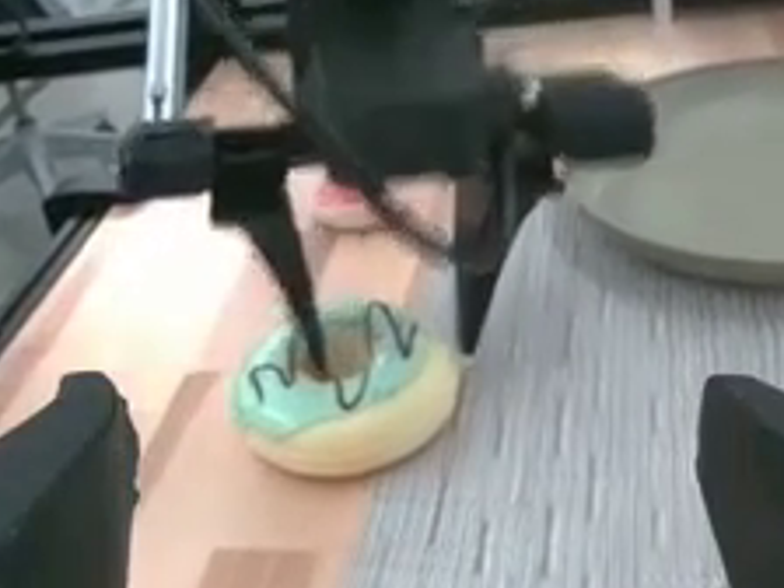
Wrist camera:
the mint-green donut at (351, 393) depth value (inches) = 15.7
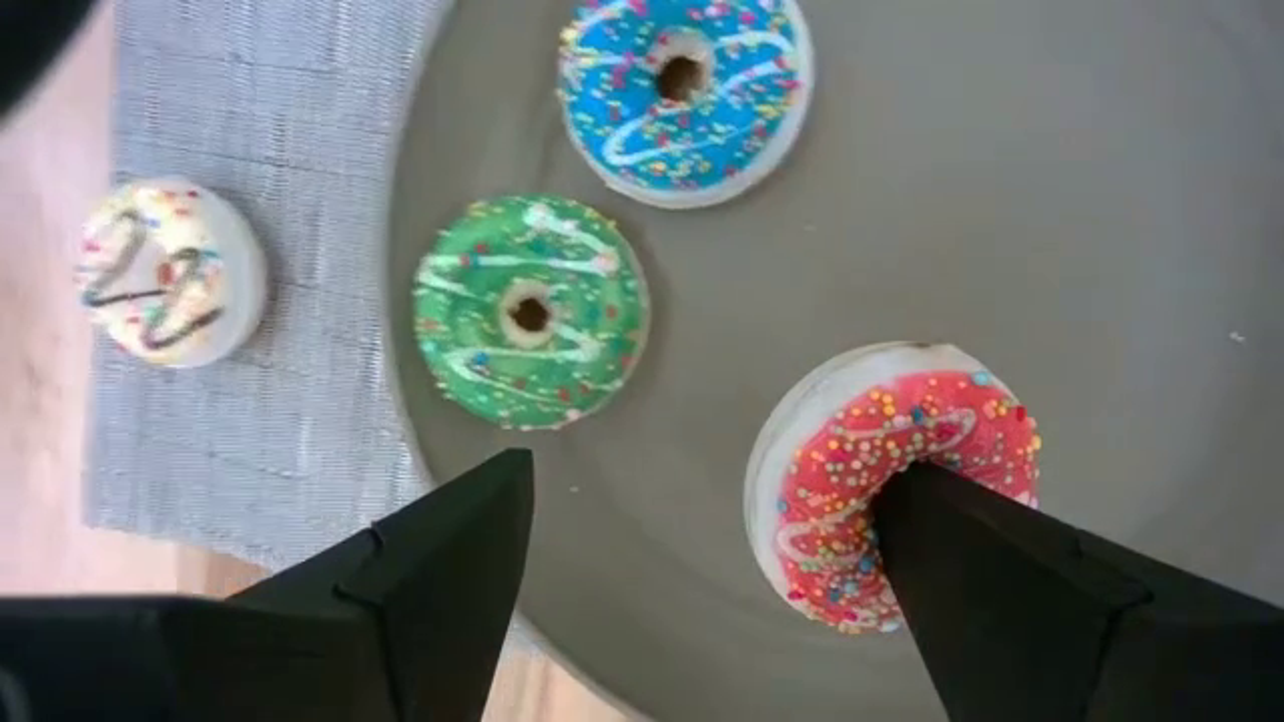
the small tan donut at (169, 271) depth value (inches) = 6.3
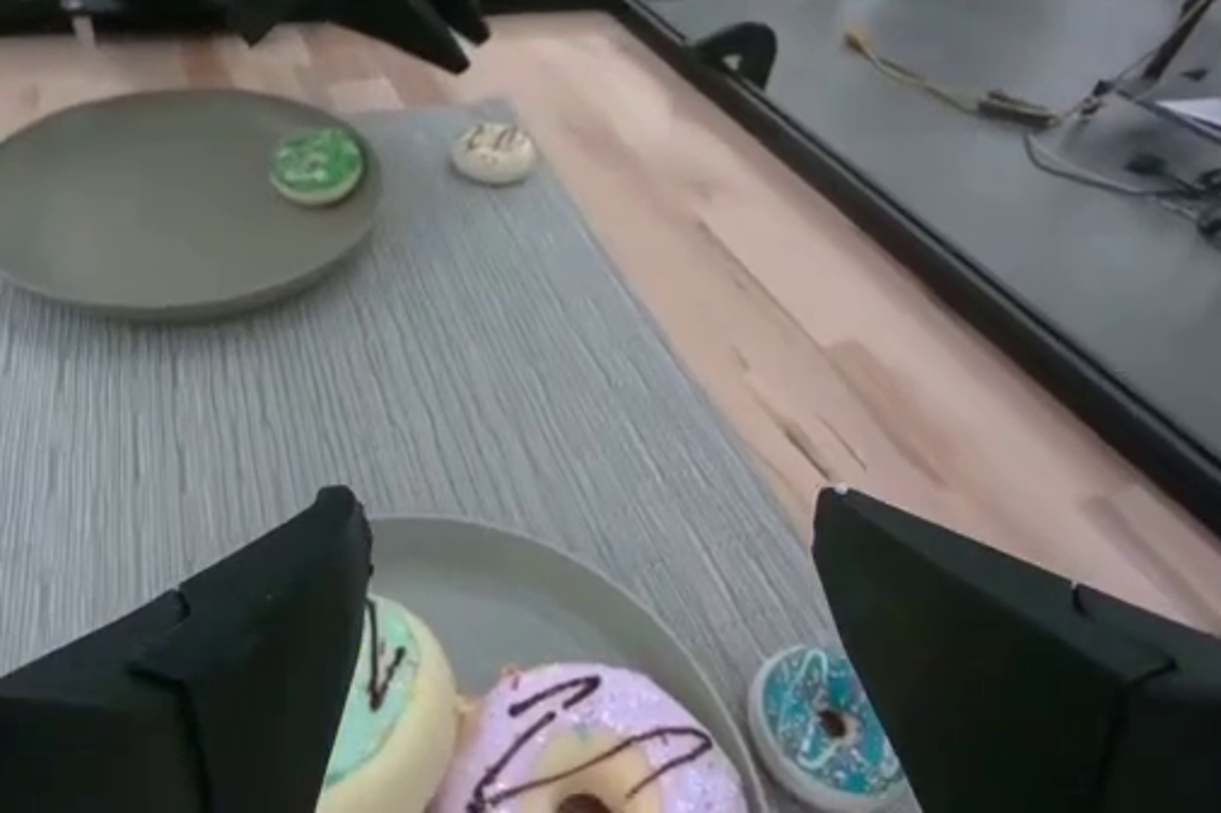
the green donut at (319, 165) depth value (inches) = 16.2
